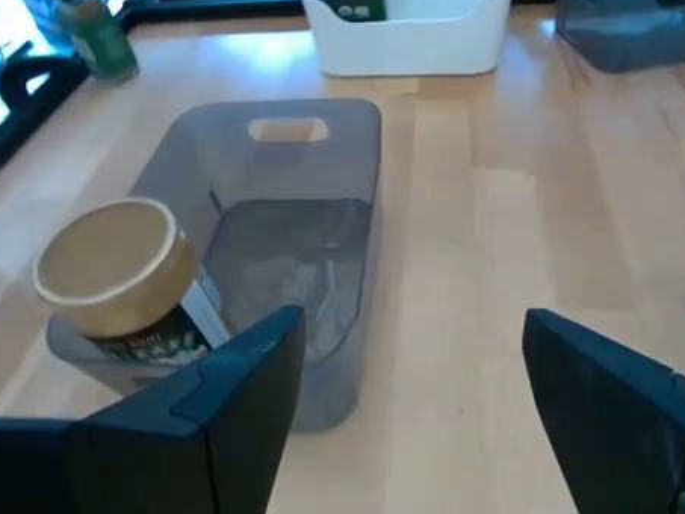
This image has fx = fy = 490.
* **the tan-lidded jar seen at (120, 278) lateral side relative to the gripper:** Left
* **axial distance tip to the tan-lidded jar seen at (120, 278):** 8.6 centimeters
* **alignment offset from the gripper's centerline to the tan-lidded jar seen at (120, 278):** Left by 11.2 centimeters / down by 2.5 centimeters
